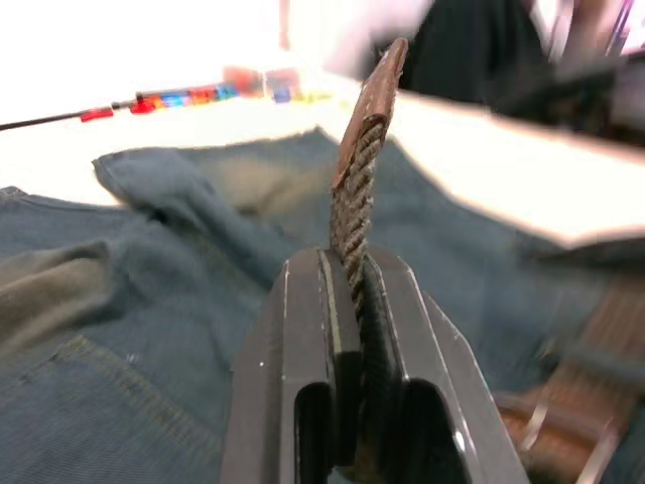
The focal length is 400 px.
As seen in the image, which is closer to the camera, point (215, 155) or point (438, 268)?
point (438, 268)

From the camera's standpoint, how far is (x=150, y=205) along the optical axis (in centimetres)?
31.5

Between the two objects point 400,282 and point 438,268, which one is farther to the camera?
point 438,268

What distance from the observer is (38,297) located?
21.6 cm

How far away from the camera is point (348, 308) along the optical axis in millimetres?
68

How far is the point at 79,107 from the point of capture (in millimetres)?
501

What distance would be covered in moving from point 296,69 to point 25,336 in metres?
0.534

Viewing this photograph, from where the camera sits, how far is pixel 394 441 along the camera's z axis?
62 millimetres

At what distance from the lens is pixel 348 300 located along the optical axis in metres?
0.069

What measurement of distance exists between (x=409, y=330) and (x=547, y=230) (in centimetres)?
32.3

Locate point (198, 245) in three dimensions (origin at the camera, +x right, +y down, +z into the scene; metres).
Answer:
(-0.084, 0.003, 0.269)

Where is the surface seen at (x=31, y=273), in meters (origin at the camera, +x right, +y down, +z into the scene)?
(-0.179, 0.020, 0.242)

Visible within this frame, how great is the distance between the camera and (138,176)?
1.175 feet

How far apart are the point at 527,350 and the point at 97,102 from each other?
0.558m

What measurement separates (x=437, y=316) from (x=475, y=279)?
215 millimetres

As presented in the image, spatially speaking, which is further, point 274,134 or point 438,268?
point 274,134

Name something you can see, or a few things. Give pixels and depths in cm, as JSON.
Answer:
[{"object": "braid", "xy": [355, 192], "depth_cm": 8.1}]

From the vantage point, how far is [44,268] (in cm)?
24.6
